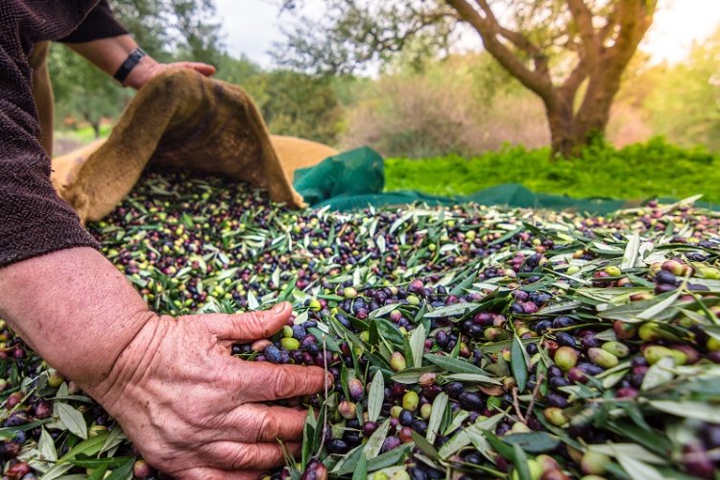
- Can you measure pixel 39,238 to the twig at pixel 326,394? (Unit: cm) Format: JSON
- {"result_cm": 28.7}
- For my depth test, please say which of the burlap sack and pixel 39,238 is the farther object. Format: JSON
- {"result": "burlap sack"}
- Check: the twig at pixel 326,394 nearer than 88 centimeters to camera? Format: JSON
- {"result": true}
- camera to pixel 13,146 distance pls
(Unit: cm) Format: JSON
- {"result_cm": 42.9}
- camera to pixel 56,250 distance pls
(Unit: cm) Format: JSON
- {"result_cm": 41.0}
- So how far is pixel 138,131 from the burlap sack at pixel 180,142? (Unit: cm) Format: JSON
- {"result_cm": 10.7}
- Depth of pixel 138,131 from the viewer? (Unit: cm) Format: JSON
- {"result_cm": 77.0}
